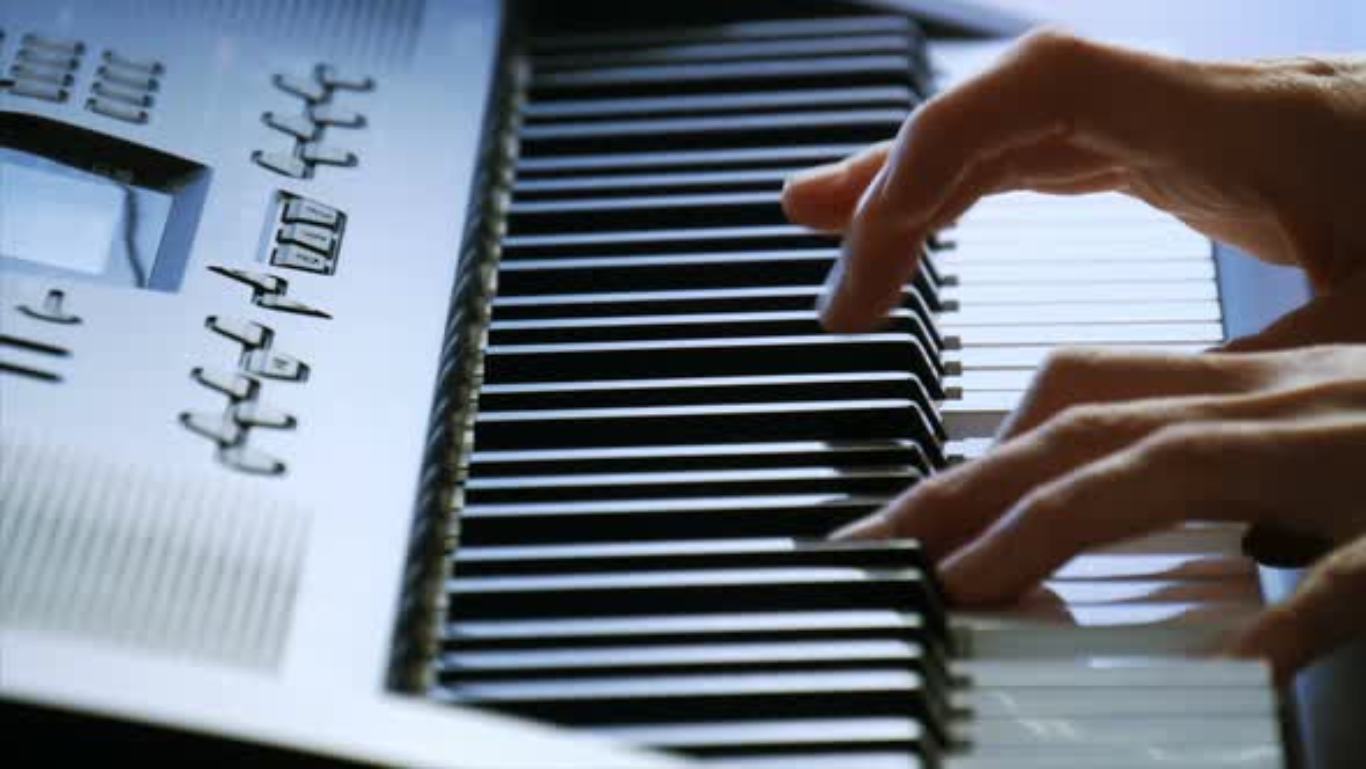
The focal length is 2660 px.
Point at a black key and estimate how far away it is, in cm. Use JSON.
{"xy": [707, 696], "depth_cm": 48.7}
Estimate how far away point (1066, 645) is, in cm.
50.1
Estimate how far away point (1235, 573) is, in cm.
54.0
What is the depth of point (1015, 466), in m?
0.513
